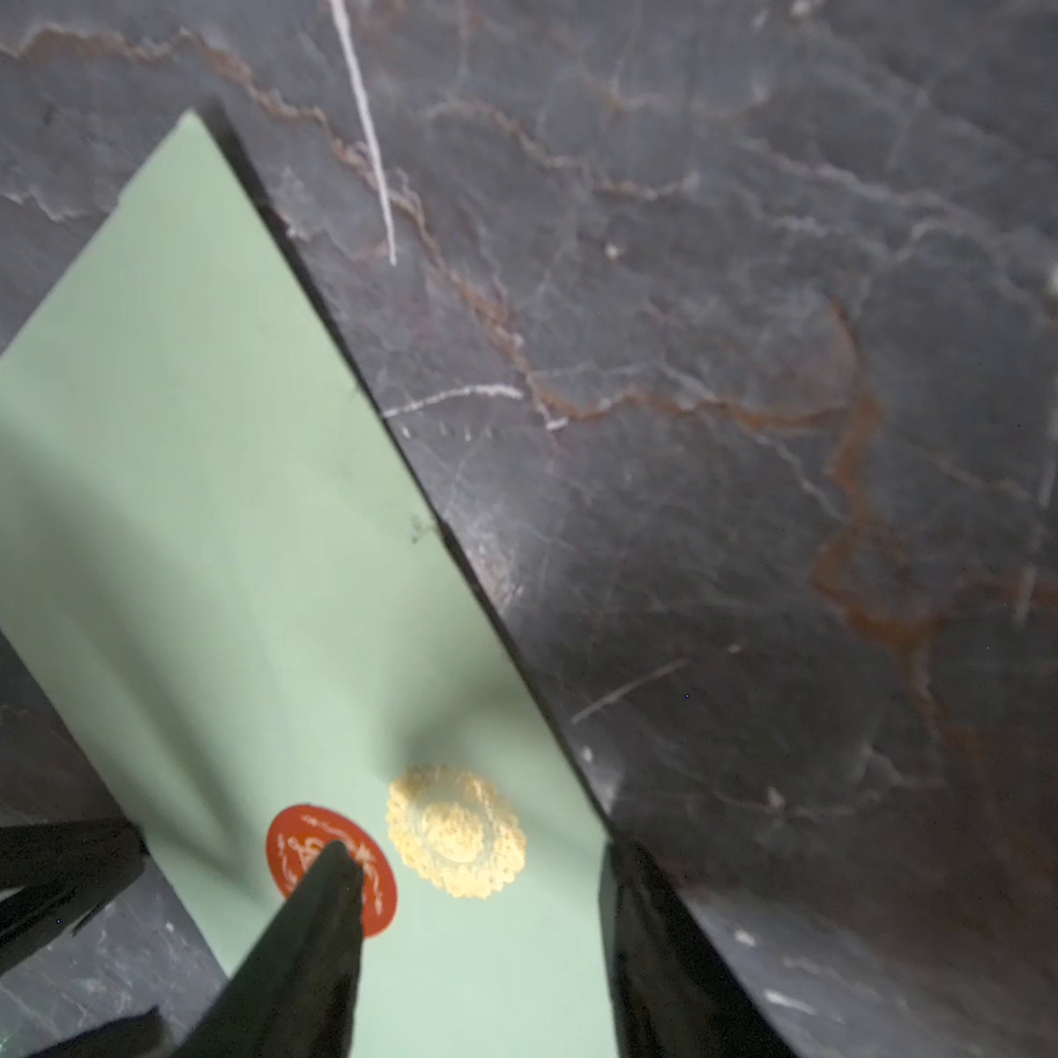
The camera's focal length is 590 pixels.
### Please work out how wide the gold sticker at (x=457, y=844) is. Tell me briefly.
Measured across, the gold sticker at (x=457, y=844) comes to 2.5 centimeters.

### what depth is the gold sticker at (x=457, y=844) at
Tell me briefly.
Relative to the camera, the gold sticker at (x=457, y=844) sits at a depth of 10.5 centimeters.

